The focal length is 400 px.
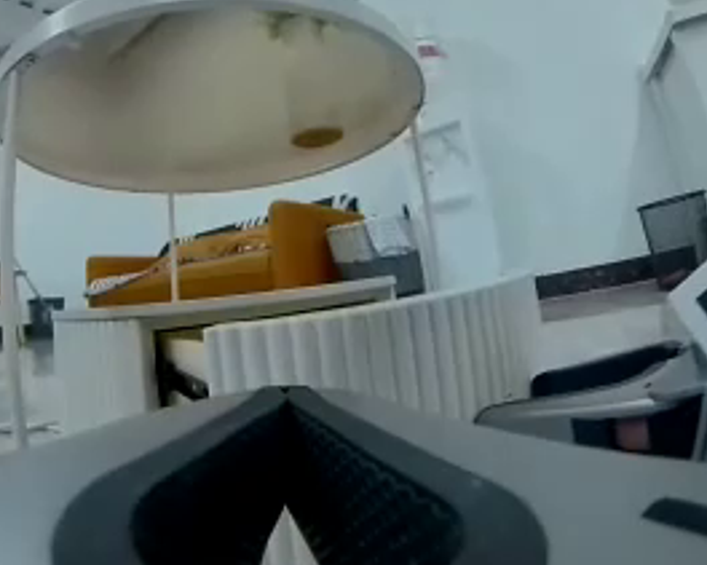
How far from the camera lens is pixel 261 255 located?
155.4 cm

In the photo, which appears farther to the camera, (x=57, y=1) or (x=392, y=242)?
(x=57, y=1)

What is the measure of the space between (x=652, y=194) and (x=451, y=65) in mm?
991

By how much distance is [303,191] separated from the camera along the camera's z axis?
7.301ft

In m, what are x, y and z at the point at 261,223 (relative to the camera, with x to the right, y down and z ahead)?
(-0.546, -0.342, 2.350)

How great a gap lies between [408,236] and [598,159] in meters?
0.884

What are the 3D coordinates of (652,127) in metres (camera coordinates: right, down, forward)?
(1.249, -0.559, 1.436)

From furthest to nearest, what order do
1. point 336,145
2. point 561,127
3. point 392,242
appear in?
point 561,127 → point 392,242 → point 336,145

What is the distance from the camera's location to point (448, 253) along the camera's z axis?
1.564 metres

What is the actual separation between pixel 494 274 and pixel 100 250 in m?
3.142

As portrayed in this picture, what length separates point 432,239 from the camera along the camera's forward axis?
586mm

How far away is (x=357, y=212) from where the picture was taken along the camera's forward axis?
2058mm

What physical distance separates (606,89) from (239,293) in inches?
68.77

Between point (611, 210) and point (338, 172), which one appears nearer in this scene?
point (611, 210)

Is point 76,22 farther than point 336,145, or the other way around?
point 336,145

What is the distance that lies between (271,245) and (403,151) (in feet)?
2.197

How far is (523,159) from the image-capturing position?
169.2 cm

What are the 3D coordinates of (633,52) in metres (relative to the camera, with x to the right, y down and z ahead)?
(1.233, -0.888, 1.407)

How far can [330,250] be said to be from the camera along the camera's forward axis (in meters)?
1.695

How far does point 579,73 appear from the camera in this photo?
5.004ft

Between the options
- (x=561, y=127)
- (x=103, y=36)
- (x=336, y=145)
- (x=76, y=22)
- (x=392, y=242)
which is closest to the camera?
(x=76, y=22)

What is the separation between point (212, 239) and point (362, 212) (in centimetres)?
91.2

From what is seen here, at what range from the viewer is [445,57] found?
1585 millimetres
